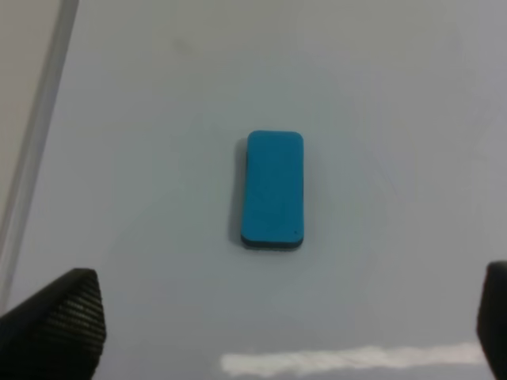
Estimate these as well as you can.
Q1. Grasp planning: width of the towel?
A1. No towel in view, so I can't say.

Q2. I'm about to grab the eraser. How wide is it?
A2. The span of the eraser from edge to edge is 46 mm.

